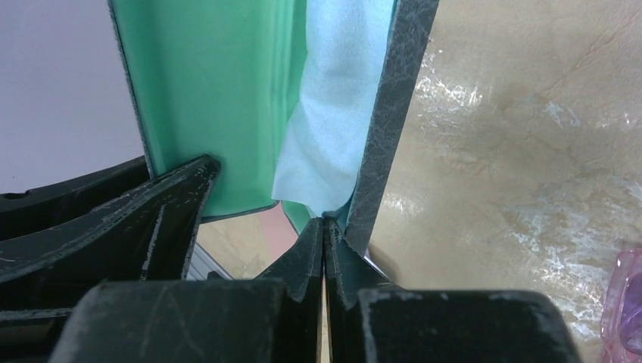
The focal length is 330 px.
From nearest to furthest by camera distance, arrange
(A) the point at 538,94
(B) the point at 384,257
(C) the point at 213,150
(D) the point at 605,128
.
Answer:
1. (C) the point at 213,150
2. (D) the point at 605,128
3. (A) the point at 538,94
4. (B) the point at 384,257

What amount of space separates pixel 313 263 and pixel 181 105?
101mm

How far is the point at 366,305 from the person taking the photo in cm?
3.3

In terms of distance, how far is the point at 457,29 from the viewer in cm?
26.4

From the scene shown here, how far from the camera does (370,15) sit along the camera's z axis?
0.342 feet

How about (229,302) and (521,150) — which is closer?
(229,302)

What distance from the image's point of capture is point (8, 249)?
0.376 ft

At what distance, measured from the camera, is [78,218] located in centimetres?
13.5

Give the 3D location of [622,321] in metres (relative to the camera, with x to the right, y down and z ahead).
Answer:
(0.195, 0.090, 0.214)

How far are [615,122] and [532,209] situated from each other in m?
0.07

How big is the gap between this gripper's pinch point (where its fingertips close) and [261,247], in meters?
0.33

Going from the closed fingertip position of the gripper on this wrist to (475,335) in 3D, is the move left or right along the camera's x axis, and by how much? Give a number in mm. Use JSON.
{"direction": "right", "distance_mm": 16}

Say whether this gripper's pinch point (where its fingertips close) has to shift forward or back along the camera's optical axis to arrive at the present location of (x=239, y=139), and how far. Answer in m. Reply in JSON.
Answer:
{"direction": "forward", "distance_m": 0.021}

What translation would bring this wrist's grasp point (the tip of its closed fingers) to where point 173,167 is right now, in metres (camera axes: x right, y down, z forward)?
(-0.074, -0.035, 0.015)

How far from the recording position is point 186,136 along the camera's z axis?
0.16 meters

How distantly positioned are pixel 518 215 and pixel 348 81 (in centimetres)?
19.8

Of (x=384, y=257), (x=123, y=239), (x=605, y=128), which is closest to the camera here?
(x=123, y=239)

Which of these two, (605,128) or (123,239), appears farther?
(605,128)

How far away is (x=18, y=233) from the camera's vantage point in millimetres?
134

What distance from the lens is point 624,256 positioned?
0.21 m

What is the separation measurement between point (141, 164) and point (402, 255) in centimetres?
23.8

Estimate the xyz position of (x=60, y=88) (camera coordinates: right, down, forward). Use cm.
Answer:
(-37.4, -13.6, 45.4)

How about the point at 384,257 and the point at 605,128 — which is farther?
the point at 384,257

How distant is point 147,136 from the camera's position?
145 mm

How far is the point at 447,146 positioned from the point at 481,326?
0.875ft

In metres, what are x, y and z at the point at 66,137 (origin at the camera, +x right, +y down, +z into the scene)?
(-0.388, -0.073, 0.482)

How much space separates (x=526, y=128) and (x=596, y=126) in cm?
4.0
